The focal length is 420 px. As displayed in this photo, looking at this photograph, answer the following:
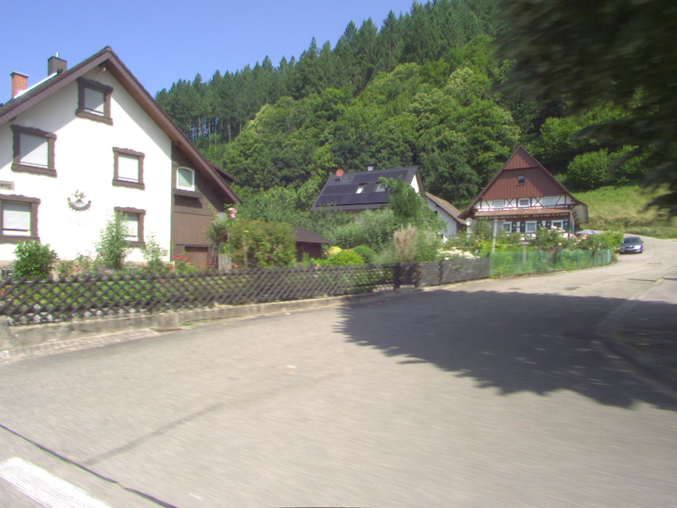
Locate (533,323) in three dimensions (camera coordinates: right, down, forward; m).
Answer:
(3.79, 1.30, 8.27)

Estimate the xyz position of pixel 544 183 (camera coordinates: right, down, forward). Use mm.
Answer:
(20590, -6805, 42923)

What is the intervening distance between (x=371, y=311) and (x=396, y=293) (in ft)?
9.90

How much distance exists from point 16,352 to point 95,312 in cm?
136

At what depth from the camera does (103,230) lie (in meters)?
15.8

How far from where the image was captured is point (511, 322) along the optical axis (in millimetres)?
8469

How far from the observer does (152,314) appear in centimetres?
831

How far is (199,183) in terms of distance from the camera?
20766 mm

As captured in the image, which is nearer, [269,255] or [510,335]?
[510,335]

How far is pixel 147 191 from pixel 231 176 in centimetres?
474

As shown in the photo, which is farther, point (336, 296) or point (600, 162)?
point (600, 162)

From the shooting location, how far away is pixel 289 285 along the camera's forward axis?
1049 centimetres

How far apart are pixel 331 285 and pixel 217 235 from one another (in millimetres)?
5812

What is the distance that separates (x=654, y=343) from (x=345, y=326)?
4851 mm

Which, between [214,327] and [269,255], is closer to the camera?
[214,327]

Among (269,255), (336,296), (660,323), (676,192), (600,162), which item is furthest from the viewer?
(600,162)

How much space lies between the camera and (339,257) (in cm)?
1754

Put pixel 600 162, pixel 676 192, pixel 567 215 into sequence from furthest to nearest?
1. pixel 600 162
2. pixel 567 215
3. pixel 676 192

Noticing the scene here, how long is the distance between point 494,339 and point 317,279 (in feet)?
17.5

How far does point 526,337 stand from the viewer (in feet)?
23.1

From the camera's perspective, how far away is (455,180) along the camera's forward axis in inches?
3188

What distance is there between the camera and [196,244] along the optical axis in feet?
68.1

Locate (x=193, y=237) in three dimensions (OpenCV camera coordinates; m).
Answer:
(-7.32, -0.79, 20.57)
